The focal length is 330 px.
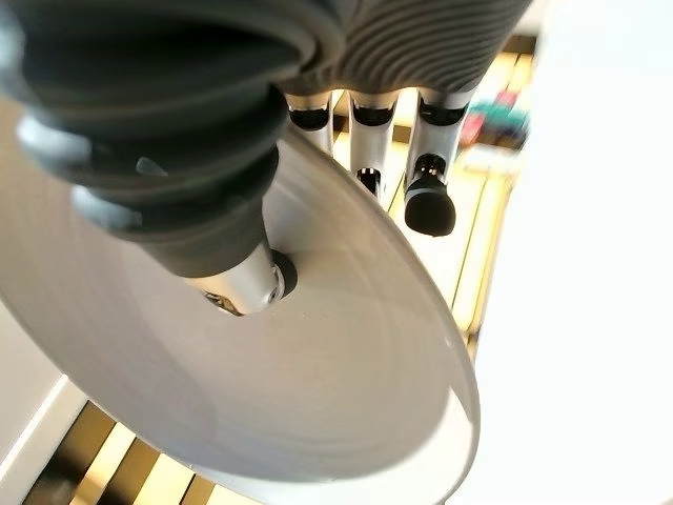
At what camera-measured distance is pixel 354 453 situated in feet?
0.553

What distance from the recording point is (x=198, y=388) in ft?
0.638

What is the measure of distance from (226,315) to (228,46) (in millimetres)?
137

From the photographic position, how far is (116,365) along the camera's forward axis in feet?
0.592

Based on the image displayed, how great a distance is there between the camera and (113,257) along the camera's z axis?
0.496 ft

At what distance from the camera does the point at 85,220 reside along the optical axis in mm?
146

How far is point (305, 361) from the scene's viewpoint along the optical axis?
163 millimetres

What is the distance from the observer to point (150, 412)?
0.190 m

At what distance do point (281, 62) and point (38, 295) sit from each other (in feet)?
0.551

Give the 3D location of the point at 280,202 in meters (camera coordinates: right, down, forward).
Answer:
(-0.013, -0.022, 0.110)

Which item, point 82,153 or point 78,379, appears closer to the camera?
point 82,153

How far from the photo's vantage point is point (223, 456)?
0.201 meters

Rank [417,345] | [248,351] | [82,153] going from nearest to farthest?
[82,153] → [417,345] → [248,351]

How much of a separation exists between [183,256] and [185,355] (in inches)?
5.22

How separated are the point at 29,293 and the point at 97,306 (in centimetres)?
2.8

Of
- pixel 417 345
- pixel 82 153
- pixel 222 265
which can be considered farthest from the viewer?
pixel 417 345

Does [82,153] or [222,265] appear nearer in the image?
[82,153]

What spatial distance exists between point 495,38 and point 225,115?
0.215ft

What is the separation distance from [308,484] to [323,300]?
0.115 meters

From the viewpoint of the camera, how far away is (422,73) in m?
0.084

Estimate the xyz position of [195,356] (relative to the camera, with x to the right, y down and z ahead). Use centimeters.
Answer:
(-7.0, 4.9, 18.4)

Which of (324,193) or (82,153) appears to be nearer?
(82,153)

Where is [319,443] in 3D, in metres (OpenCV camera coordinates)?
(-0.001, 0.095, 0.180)
